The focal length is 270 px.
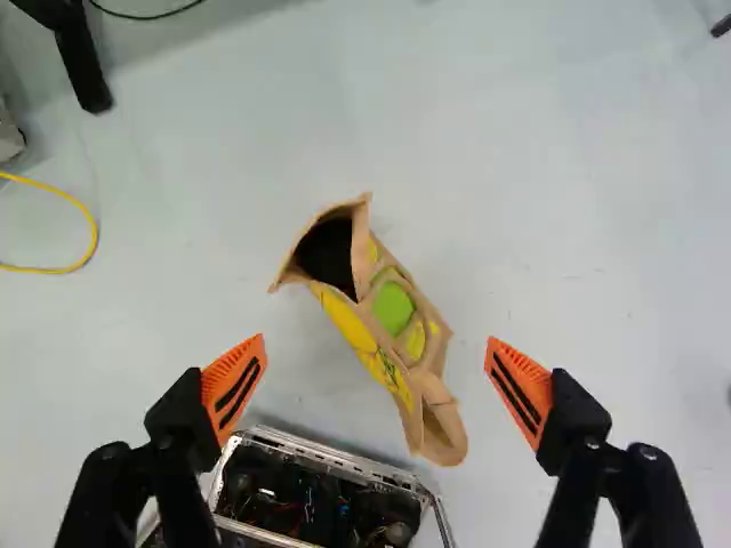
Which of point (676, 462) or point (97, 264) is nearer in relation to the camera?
point (97, 264)

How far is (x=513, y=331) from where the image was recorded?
742mm

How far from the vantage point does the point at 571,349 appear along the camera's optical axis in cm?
75.2

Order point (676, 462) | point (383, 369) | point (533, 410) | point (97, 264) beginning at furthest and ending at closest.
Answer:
point (676, 462) → point (97, 264) → point (383, 369) → point (533, 410)

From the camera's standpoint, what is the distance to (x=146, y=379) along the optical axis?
2.360 ft

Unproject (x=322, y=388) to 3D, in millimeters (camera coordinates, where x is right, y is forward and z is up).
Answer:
(-147, 737, -276)

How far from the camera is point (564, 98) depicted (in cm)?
69.5

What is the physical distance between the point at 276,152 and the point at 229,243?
0.261 meters

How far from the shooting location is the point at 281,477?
640mm

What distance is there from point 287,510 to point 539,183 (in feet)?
3.265

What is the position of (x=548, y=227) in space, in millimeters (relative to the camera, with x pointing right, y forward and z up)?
(454, 723, 156)

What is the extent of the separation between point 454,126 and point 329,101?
319mm

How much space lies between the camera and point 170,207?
2.246 feet

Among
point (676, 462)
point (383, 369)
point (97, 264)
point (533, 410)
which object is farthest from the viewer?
point (676, 462)

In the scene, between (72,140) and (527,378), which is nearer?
(527,378)

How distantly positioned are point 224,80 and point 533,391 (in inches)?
35.20

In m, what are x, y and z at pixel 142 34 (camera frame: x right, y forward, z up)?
(-0.584, 0.643, 0.625)

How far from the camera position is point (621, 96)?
700 mm

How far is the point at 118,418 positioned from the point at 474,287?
102.4 centimetres

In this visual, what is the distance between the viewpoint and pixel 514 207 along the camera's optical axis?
28.14 inches

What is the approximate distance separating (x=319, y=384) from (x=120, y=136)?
0.805m

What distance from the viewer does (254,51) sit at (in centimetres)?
65.9
